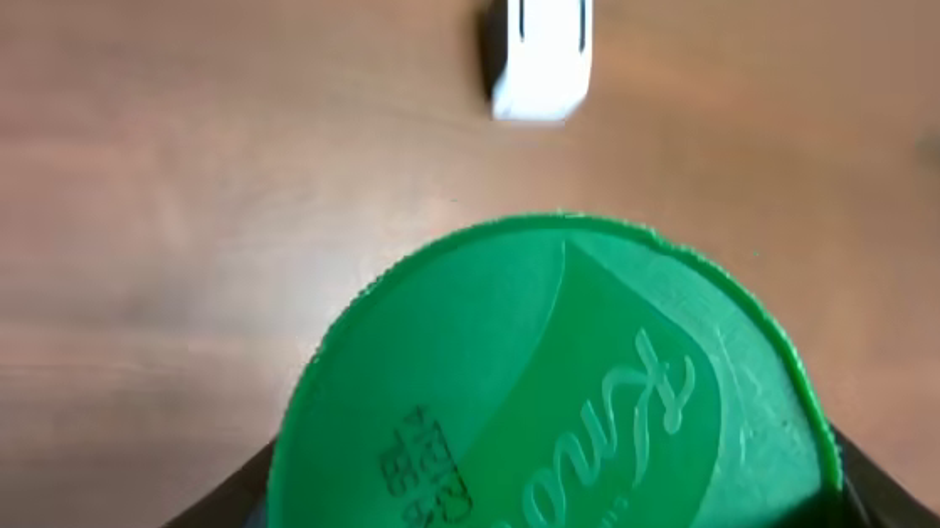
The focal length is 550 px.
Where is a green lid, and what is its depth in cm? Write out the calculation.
Pixel: (555, 389)
Edge pixels: (301, 376), (806, 376)
Span in the image = 806 − 301 = 505 px
True span ≈ 6.3 cm
Depth = focal length × true span ÷ span in the image = 550 × 6.3 ÷ 505 = 6.9 cm
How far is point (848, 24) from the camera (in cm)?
63.9
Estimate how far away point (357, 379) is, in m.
0.067
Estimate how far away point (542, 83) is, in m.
0.493
